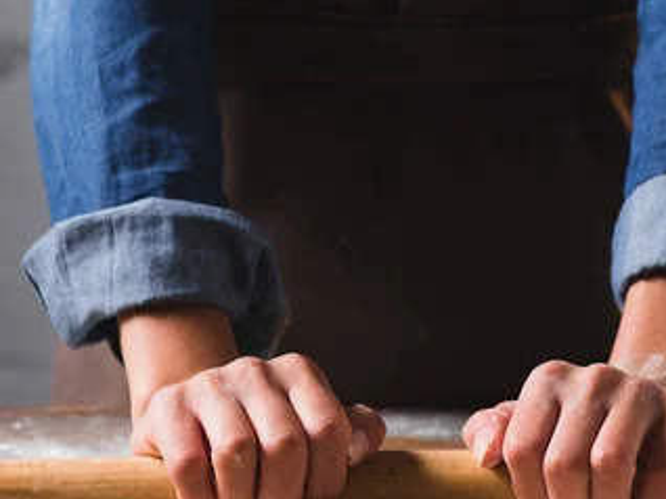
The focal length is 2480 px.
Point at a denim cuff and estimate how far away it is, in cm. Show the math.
Position in the image: (158, 271)
Edge pixels: (21, 263), (279, 275)
Span in the image = √((279 - 21)² + (275 - 263)²) = 258 px
True span ≈ 12.6 cm
Depth = focal length · true span / span in the image = 2480 · 12.6 / 258 = 121.1 cm
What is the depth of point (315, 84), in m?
1.433
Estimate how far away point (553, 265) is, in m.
1.462
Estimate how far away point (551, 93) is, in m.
1.458
